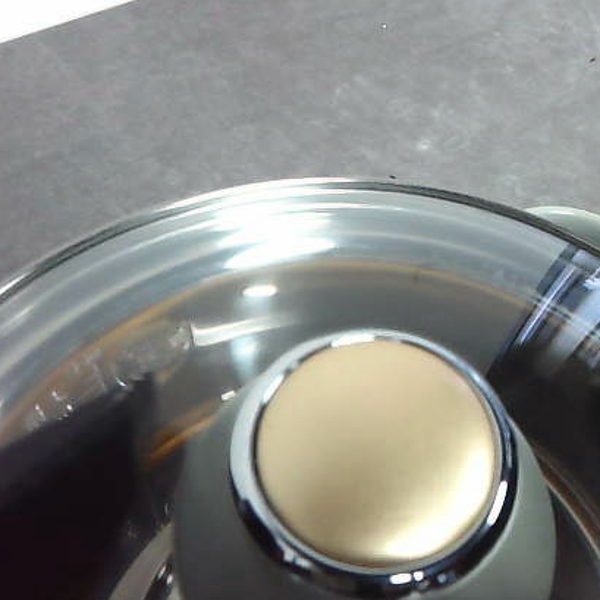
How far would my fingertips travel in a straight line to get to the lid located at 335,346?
0.7 inches
